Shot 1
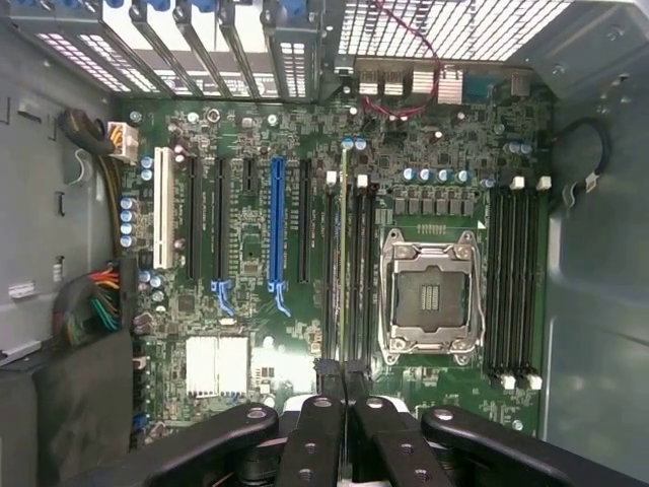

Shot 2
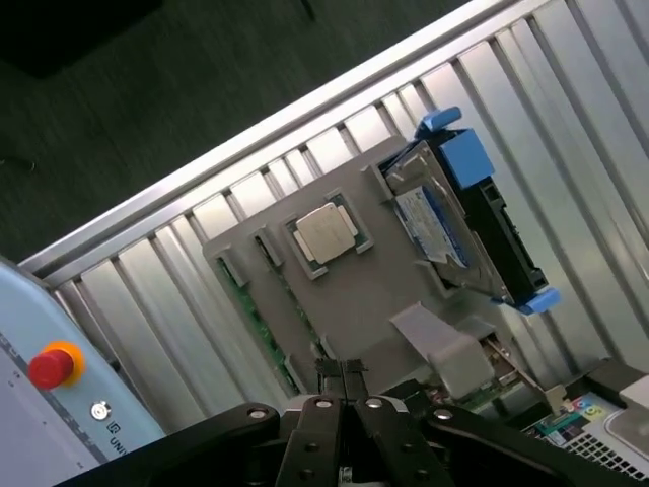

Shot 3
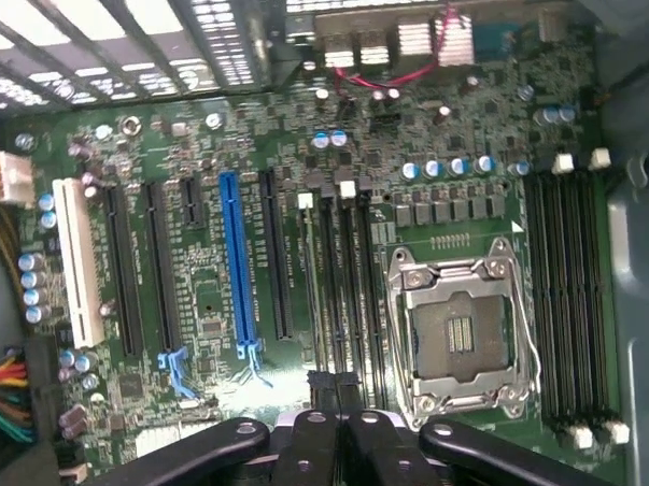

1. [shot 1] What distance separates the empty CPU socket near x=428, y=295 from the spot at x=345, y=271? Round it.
7 centimetres
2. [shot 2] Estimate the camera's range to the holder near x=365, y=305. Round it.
36 centimetres
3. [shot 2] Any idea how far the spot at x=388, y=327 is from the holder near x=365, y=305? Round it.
3 centimetres
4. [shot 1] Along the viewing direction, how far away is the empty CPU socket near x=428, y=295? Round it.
30 centimetres
